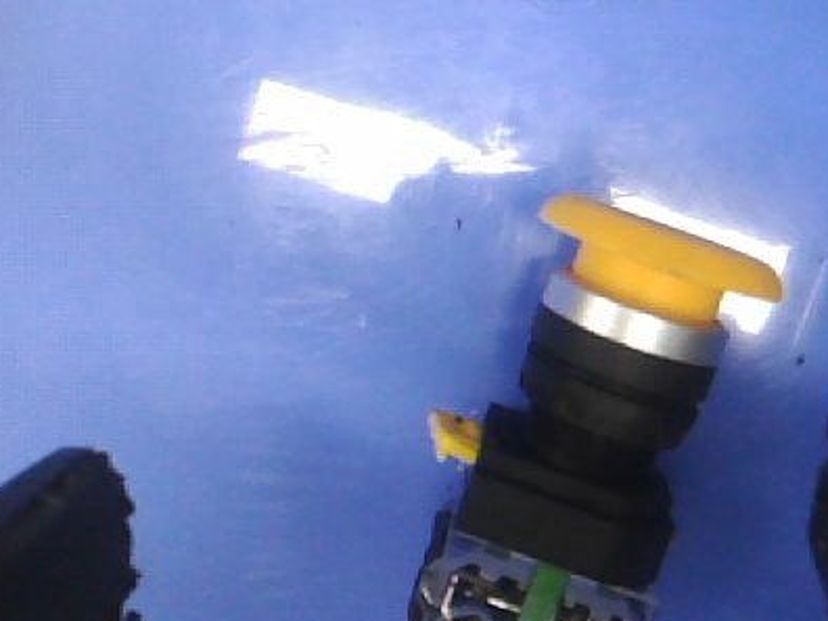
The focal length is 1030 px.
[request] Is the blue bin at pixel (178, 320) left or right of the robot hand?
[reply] Left
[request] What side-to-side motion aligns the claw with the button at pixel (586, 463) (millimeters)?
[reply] 19 mm right
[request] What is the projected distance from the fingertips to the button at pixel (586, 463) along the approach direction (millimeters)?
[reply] 46 mm
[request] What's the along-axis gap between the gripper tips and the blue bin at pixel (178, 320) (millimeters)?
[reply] 74 mm
